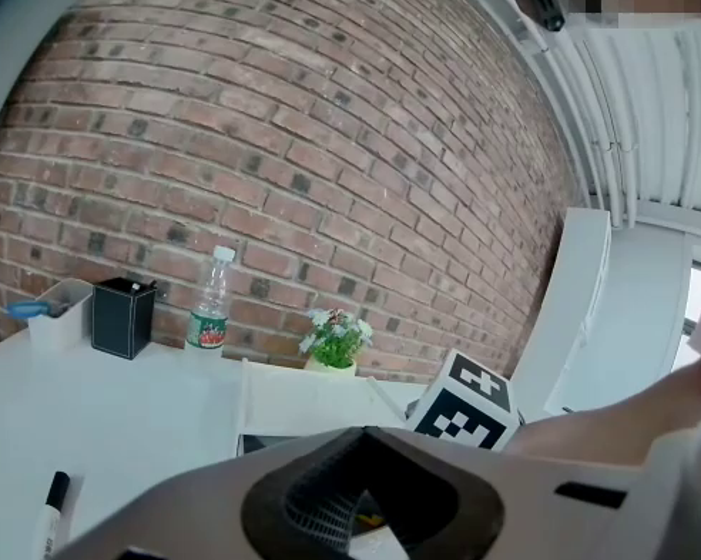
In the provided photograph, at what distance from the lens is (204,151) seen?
0.357 metres

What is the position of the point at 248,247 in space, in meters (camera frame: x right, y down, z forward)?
(-0.206, -0.071, 0.422)

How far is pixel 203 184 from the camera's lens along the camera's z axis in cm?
36.7

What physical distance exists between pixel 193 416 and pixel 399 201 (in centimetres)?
61.6

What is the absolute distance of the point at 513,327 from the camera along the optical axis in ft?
3.151

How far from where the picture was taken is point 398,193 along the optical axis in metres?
0.545

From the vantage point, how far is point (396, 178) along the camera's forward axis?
1.759ft

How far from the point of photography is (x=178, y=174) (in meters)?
0.344

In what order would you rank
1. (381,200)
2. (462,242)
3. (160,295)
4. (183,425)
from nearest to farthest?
(183,425) → (160,295) → (381,200) → (462,242)

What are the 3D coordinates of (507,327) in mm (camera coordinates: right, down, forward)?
(806, 216, 929)

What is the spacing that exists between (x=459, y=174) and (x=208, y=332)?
2.545 feet

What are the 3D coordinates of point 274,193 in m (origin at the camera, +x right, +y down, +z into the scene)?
(-0.155, -0.181, 0.427)

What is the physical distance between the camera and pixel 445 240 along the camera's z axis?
2.092ft

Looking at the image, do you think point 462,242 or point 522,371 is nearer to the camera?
point 462,242

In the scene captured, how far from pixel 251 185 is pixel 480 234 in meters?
0.728

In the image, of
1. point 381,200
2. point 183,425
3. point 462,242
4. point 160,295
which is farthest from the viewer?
point 462,242

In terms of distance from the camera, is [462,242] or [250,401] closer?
[250,401]

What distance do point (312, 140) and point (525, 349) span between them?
134.3 centimetres

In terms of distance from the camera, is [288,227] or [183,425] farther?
[288,227]

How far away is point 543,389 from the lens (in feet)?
2.554

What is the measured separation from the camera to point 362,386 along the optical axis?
356 millimetres

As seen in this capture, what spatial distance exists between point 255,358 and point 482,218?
2.743 ft

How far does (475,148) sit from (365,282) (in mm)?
611
